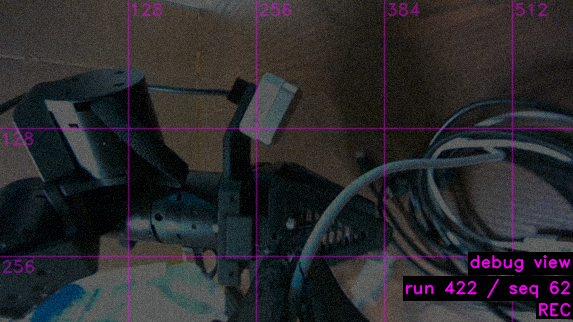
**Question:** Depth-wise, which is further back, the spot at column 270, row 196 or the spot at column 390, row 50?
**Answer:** The spot at column 390, row 50, I'd say.

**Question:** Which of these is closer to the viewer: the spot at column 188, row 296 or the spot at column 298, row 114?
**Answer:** That's the spot at column 298, row 114.

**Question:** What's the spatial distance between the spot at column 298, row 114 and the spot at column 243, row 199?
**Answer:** ~0.234 meters

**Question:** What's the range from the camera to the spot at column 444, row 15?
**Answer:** 0.203 meters or so.

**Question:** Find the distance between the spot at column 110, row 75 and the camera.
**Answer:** It's roughly 0.181 meters from the lens.

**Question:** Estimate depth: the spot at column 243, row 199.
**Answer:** Depth: 0.166 meters.

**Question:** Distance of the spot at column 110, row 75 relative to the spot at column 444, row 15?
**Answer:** It's about 0.228 meters.

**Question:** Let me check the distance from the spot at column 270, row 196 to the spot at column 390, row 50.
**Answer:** Somewhere around 0.171 meters.

